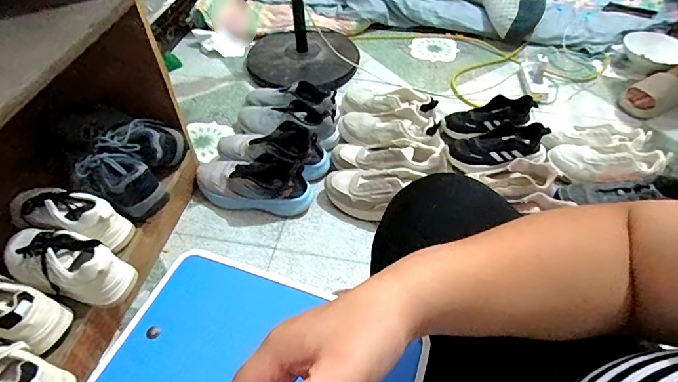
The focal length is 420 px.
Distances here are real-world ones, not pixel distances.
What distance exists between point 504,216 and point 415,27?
51.42 inches

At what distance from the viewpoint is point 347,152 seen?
1.043 meters

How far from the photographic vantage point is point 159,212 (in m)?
0.872

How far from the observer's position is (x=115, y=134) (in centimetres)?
85.7

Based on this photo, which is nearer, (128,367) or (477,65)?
(128,367)

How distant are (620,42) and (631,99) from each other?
0.987 feet

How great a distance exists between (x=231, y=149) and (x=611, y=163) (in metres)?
0.907

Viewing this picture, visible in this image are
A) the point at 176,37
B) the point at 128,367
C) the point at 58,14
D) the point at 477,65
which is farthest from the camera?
the point at 176,37

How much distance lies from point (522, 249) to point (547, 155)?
2.743 feet

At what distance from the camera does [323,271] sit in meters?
0.891

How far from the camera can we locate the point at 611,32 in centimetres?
135.5

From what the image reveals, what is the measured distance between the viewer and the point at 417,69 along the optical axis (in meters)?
1.373

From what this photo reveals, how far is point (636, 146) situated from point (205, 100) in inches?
45.74

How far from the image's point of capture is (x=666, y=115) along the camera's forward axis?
3.714ft

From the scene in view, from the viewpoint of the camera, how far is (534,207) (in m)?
0.901

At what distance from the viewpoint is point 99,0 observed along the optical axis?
2.287ft

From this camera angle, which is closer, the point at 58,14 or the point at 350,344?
the point at 350,344

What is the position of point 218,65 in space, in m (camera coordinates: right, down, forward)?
(-0.408, -0.421, 1.419)

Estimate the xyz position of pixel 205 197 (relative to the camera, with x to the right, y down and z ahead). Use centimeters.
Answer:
(-32.3, 1.7, 101.9)

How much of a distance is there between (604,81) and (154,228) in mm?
1328

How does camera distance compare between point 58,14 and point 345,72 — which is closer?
point 58,14

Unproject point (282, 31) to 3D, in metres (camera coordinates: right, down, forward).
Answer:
(-0.199, -0.565, 1.496)

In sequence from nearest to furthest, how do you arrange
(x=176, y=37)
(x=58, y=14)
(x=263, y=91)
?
(x=58, y=14) → (x=263, y=91) → (x=176, y=37)
